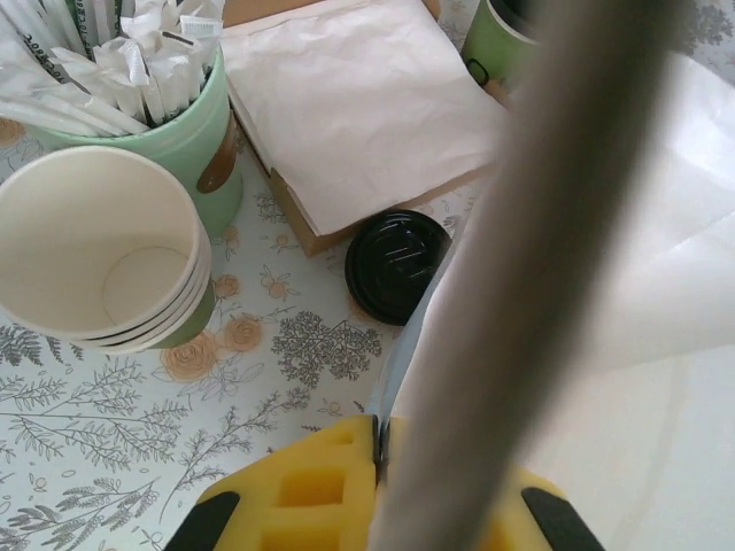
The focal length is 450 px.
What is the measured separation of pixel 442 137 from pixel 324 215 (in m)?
0.124

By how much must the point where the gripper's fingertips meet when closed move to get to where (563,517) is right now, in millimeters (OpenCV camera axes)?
(23, -3, -36)

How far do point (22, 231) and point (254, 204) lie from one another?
191mm

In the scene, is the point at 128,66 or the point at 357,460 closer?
the point at 357,460

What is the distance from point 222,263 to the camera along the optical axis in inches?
14.04

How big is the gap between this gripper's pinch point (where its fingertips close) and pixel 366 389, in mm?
265

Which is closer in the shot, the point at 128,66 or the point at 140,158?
the point at 128,66

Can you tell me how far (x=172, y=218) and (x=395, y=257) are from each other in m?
0.171

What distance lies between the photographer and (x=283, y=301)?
0.358 metres

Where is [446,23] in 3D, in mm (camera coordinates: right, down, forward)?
(79, -266, 468)

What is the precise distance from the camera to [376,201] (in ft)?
1.080

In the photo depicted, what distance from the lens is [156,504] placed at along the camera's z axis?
12.00 inches

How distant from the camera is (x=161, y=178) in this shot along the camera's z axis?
0.207 metres

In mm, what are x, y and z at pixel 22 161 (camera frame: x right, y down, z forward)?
(-273, -90, 346)

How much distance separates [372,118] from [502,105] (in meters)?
0.114

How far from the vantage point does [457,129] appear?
1.212ft

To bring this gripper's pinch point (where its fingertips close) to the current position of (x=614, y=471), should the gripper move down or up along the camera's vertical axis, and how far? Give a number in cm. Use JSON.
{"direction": "down", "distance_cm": 9.6}

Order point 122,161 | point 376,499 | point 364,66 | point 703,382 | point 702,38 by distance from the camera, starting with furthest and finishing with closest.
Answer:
point 702,38
point 364,66
point 703,382
point 122,161
point 376,499

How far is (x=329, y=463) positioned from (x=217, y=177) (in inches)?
9.92

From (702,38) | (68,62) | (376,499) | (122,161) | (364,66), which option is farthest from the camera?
(702,38)

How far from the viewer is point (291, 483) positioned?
71 mm

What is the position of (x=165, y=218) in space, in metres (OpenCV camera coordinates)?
(-0.114, -0.032, 0.248)

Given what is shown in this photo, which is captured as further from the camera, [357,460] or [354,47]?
[354,47]

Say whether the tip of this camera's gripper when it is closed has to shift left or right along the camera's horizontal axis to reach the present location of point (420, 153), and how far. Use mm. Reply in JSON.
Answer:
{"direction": "right", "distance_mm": 38}

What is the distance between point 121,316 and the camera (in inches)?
11.15

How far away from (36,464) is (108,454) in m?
0.044

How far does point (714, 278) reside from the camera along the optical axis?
0.292m
